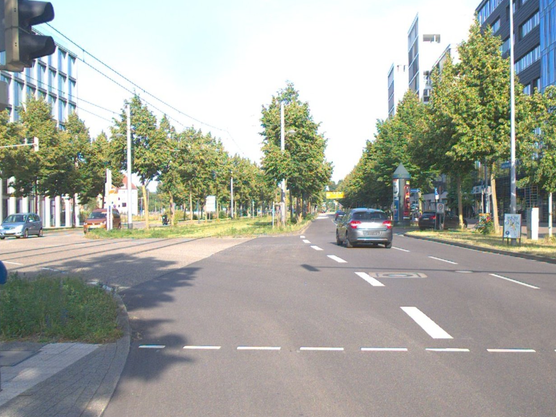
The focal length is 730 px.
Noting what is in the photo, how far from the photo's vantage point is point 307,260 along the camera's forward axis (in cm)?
2108

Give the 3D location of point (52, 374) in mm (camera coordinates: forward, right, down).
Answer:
(6832, -2067, 1451)

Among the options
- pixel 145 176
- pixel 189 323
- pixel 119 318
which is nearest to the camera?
pixel 119 318

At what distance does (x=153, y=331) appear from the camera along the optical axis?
9.15m

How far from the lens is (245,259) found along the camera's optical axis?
21379 mm

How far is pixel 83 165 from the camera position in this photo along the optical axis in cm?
7878

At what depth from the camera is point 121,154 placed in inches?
2257

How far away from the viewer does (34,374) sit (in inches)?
266

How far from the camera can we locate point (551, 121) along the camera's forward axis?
93.5 ft

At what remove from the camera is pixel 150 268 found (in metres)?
18.6

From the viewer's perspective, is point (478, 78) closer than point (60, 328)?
No

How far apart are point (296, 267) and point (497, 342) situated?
10744 mm

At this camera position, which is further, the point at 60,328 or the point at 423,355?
the point at 60,328

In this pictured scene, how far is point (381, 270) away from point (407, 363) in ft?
34.9

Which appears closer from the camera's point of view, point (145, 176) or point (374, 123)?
point (145, 176)

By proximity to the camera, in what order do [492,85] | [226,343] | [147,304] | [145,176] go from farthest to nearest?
[145,176]
[492,85]
[147,304]
[226,343]

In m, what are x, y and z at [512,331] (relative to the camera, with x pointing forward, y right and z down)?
(8.90, 2.92, 1.47)

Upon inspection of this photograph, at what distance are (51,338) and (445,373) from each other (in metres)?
4.44

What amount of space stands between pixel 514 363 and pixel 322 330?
2.80 metres

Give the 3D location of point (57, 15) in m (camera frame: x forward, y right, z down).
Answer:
(6.17, -1.83, -1.53)

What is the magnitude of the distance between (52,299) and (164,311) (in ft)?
5.35

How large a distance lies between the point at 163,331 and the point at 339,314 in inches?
102

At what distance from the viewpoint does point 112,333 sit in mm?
8445
